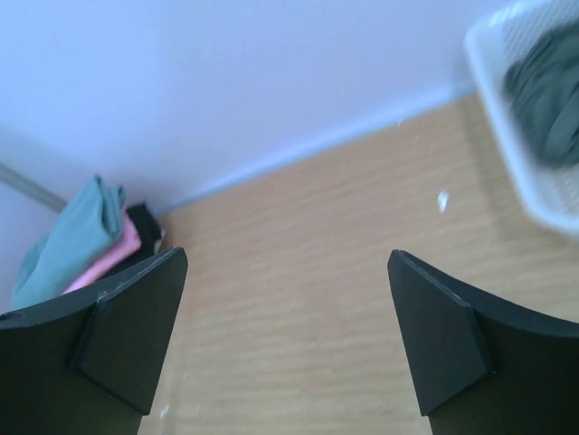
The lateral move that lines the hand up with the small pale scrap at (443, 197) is 21.4 cm to the right.
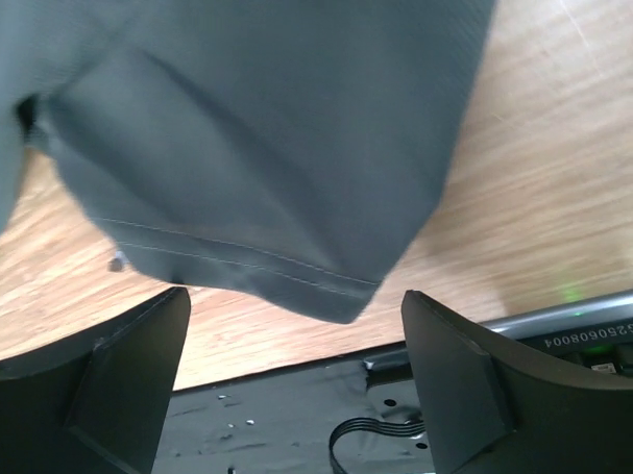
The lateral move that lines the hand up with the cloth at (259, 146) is 1.2 cm to the left.
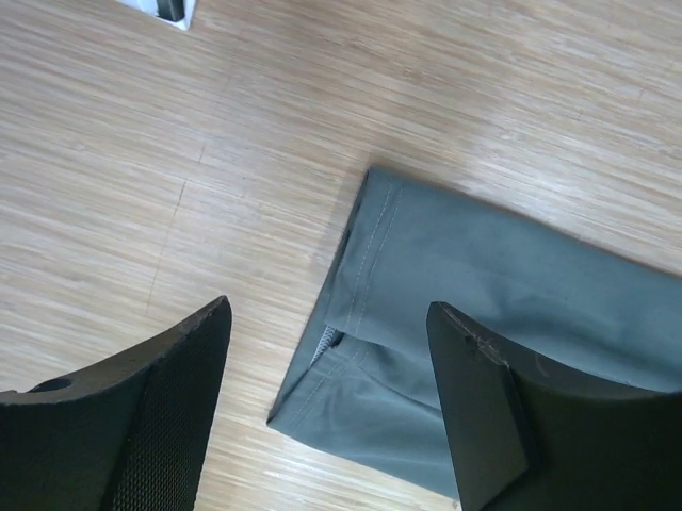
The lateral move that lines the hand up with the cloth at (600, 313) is 15.9 cm to the right.
